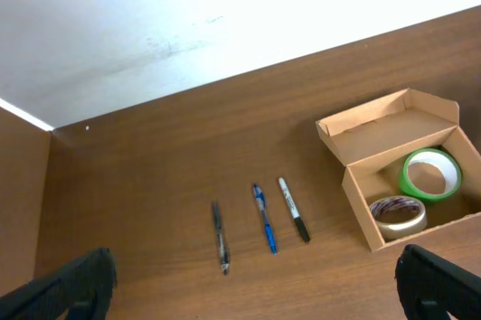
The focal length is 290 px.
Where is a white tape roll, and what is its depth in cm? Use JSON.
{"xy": [395, 203], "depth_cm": 51.8}
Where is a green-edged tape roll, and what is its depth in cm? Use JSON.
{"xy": [431, 156], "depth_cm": 52.0}
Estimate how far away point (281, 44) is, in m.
0.668
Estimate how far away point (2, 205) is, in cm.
59.3
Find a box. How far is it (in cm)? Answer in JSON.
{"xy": [405, 122], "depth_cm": 53.8}
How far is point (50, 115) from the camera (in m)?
0.730
